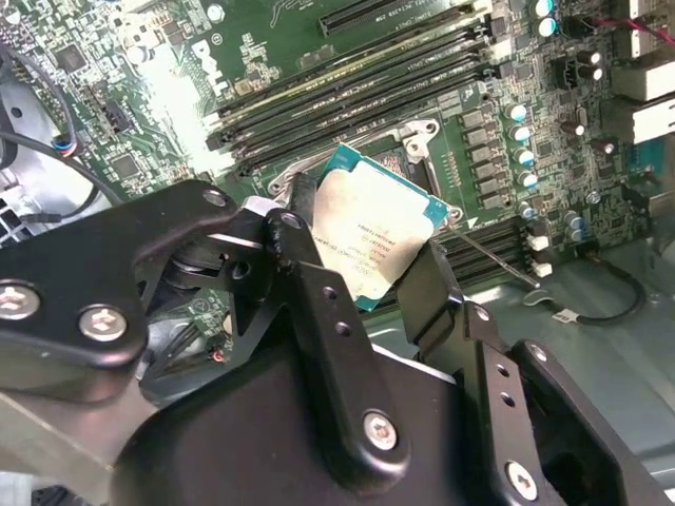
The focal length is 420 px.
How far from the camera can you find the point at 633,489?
80 millimetres

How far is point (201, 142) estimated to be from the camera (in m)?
0.234

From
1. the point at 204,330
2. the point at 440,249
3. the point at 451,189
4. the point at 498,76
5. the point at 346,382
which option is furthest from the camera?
the point at 204,330

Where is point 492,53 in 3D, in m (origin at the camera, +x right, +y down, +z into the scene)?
(0.076, -0.096, 0.200)

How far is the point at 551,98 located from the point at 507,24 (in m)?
0.048

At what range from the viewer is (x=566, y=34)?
0.690 ft

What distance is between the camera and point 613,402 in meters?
0.194

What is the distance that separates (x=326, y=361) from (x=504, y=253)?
0.230 meters

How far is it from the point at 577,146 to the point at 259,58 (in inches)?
7.28

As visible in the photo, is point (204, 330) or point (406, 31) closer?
point (406, 31)

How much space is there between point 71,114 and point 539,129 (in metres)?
0.260

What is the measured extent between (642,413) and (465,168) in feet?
0.488

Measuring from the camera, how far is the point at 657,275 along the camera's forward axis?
0.749ft

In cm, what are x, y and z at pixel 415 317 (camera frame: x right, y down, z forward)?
(2.6, 2.2, 13.8)

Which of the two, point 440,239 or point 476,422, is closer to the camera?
point 476,422

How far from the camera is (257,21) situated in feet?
0.675

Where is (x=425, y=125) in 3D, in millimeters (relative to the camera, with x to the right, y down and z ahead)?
(50, -69, 231)

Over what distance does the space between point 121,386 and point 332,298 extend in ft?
0.136

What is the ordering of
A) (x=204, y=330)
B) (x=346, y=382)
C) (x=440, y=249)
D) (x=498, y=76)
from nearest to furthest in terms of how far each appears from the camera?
(x=346, y=382)
(x=440, y=249)
(x=498, y=76)
(x=204, y=330)

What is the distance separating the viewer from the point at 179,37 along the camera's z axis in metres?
0.208

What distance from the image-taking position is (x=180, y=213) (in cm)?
9.2

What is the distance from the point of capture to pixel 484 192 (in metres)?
0.245
